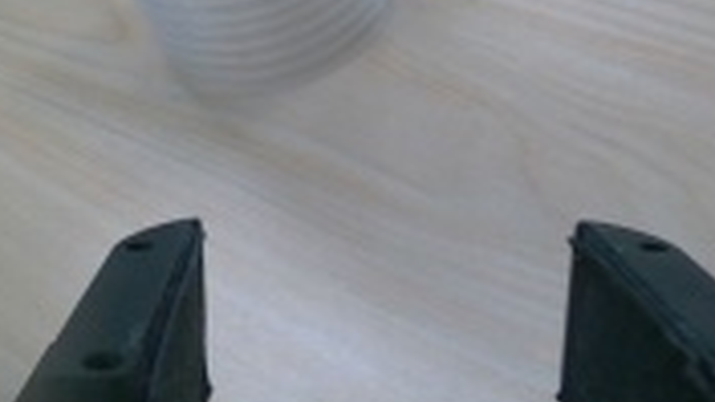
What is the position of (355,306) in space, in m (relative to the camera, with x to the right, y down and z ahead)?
(-0.001, 0.022, 0.187)

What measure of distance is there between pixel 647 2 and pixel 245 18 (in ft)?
0.323

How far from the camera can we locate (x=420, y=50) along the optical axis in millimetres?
228

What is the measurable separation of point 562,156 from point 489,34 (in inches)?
1.72

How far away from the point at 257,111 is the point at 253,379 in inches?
2.98

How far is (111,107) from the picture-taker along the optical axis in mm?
240

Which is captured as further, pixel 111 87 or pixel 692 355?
pixel 111 87

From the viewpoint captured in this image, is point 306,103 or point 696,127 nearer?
point 696,127

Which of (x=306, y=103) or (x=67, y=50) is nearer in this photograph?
(x=306, y=103)

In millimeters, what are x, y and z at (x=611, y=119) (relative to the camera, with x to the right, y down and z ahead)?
(57, -18, 203)

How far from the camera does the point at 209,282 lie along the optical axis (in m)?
0.198

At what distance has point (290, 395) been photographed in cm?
17.7

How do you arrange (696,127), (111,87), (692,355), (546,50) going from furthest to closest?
(111,87) > (546,50) > (696,127) > (692,355)

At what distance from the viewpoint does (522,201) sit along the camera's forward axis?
194 millimetres

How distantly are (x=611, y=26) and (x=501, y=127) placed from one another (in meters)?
0.040

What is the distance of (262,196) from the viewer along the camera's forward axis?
0.210 metres

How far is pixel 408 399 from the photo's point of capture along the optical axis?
0.564ft

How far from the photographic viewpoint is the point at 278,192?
0.688 feet

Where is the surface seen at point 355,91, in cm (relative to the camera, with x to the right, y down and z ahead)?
(-0.1, -2.8, 22.5)

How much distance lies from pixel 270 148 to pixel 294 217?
23 millimetres

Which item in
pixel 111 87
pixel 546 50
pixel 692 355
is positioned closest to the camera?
pixel 692 355

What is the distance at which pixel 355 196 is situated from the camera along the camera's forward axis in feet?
0.671

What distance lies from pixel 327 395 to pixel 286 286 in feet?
0.094
